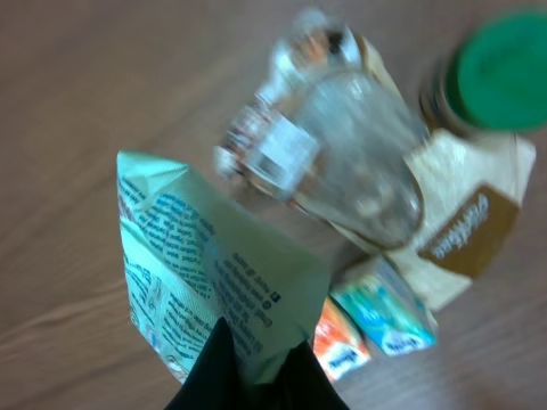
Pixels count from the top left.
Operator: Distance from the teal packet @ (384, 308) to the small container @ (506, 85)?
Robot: about 16.7 cm
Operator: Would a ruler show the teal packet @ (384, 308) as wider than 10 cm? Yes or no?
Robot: no
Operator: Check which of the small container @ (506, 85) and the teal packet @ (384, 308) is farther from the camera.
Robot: the teal packet
